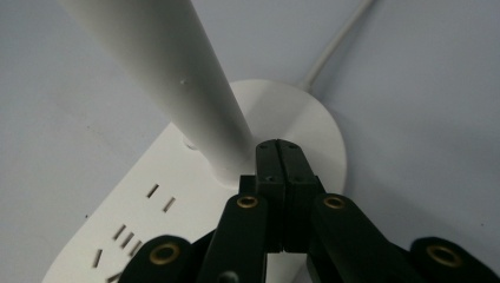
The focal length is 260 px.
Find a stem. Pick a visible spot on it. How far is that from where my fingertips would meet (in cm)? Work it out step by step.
Where the fingertips would meet: pixel (269, 156), depth ≈ 11.2 cm
Stem: pixel (171, 71), depth ≈ 5.9 cm
Forward = object depth − fingertip depth = 5.9 − 11.2 = -5.3 cm
Right of the fingertips ≈ -2.7 cm
Down from the fingertips ≈ -2.3 cm
Total distance = √(forward² + right² + down²) = √((-5.3)² + (-2.7)² + (-2.3)²) = 6.4 cm
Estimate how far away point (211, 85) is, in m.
0.070
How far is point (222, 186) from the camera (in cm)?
12.1
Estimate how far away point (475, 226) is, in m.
0.117
